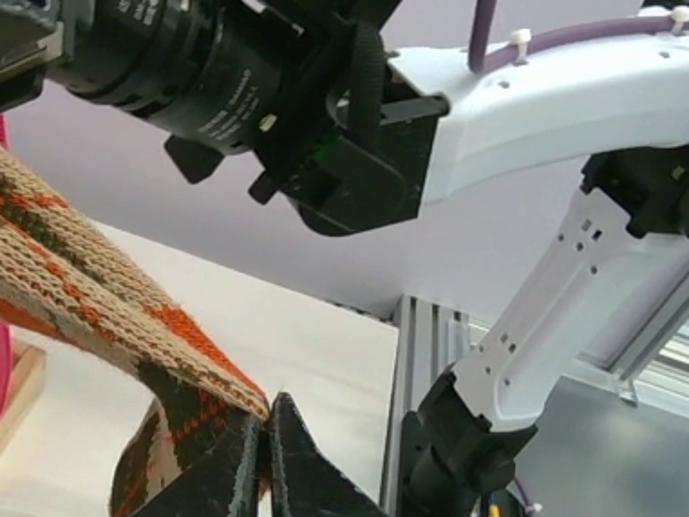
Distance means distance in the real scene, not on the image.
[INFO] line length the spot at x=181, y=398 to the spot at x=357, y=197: 17.3 centimetres
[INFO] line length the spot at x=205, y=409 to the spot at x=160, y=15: 14.1 centimetres
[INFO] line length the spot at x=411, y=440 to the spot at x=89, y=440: 30.7 centimetres
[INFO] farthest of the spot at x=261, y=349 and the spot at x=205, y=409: the spot at x=261, y=349
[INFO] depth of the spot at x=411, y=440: 69.4 centimetres
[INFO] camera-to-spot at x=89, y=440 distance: 59.0 centimetres
